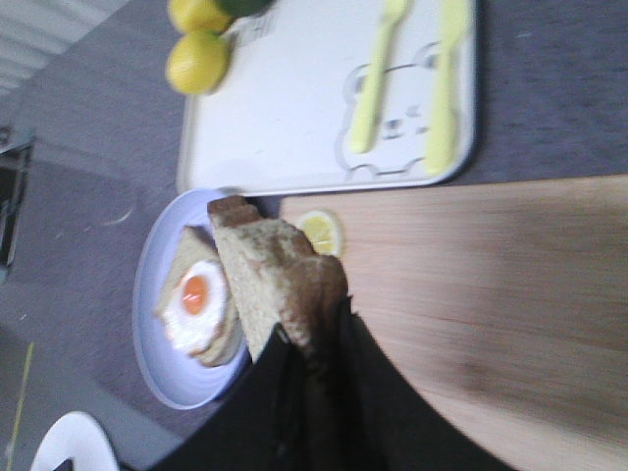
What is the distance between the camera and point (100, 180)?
76.2 cm

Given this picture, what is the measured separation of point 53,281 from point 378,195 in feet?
2.264

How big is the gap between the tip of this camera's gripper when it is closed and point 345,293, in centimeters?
1.6

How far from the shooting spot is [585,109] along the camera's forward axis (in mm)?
277

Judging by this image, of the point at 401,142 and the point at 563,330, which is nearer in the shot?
the point at 563,330

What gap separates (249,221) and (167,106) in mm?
543

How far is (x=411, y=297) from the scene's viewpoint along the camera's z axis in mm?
314

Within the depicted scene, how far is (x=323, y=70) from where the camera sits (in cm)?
43.9

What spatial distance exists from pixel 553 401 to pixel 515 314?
0.046m

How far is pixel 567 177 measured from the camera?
275 millimetres

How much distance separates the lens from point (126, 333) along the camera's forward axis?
61.1cm

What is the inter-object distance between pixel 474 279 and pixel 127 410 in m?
0.465

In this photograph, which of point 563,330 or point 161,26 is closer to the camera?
point 563,330

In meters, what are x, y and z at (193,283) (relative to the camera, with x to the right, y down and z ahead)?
(-0.111, 0.056, 0.460)

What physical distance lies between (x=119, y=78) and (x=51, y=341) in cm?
43.7

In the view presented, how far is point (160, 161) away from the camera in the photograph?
632 mm

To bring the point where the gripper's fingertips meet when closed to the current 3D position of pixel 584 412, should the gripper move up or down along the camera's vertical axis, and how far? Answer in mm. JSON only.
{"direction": "down", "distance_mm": 59}

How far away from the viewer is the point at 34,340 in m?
0.835

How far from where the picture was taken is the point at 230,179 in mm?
512

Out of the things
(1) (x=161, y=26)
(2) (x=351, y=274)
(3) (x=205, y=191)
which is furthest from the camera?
(1) (x=161, y=26)

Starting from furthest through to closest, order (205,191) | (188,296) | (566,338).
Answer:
(205,191) > (188,296) > (566,338)

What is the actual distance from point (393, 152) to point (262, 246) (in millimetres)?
252

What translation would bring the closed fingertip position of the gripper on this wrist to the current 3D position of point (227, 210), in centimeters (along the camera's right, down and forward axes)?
(-3.1, -3.7, 4.5)

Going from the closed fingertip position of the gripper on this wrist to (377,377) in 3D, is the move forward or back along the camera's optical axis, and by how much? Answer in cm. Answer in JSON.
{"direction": "back", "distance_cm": 3.1}

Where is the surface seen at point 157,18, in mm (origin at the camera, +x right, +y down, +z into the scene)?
(-226, -304, 719)

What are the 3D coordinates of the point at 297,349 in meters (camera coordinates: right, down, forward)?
(-0.003, 0.025, 0.098)

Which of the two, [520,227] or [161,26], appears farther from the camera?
[161,26]
